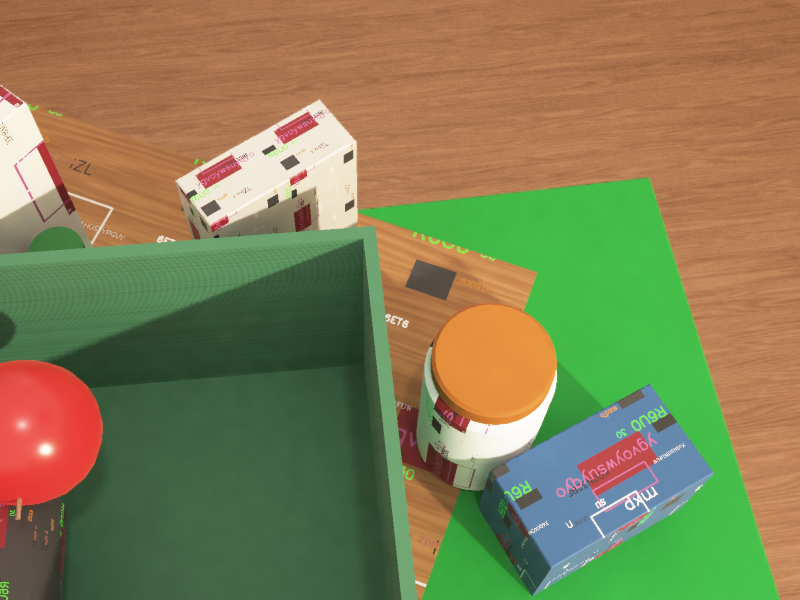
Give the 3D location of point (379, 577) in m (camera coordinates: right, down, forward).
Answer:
(-0.013, 0.170, 0.637)

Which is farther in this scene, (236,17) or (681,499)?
(236,17)

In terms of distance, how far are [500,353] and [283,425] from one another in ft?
0.590

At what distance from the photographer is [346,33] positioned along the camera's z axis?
2.044 metres

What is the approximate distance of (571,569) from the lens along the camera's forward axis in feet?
2.062

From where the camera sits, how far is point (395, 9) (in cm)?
207.6

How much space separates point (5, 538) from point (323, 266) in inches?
8.59

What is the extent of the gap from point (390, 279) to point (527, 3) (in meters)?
1.501

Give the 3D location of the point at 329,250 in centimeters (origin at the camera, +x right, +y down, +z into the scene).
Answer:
(-3.8, -2.7, 56.1)

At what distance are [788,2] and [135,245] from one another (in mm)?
1912

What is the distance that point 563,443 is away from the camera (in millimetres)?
605

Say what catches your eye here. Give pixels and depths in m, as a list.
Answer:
- box (591, 488): 0.593 m

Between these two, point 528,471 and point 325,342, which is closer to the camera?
point 528,471

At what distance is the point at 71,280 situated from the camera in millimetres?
560

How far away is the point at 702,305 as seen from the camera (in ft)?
5.868

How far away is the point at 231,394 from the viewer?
689 mm

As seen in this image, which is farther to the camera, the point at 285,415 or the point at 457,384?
the point at 285,415

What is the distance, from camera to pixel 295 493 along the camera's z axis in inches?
25.98
